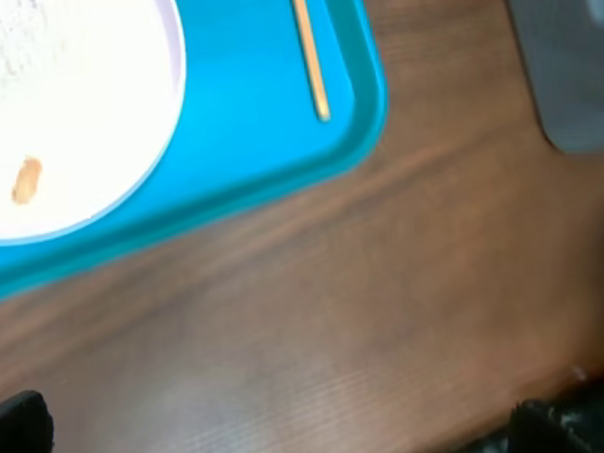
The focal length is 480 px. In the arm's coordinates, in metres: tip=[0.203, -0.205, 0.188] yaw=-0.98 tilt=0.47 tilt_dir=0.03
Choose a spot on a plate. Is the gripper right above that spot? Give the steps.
Plate: pixel (0, 85)
Where the gripper would land: (191, 286)
Error right in the image ≈ -0.098 m
Error up in the image ≈ 0.107 m
Image right, in the arm's axes = (cos(yaw), sin(yaw)) = (cos(-0.98), sin(-0.98)) = (0.557, -0.830)
Image up, in the arm's axes = (-sin(yaw), cos(yaw)) = (0.830, 0.557)
Move = error right × image right + error up × image up = -0.098 × (0.557, -0.830) + 0.107 × (0.830, 0.557) = (0.034, 0.141) m
Goal = tip + move = (0.203, -0.205) + (0.034, 0.141) = (0.237, -0.064) m
Distance to move = √(0.034² + 0.141²) = 0.145 m
Lined up (within 0.02 m)? 0.145 ≥ 0.02, so no
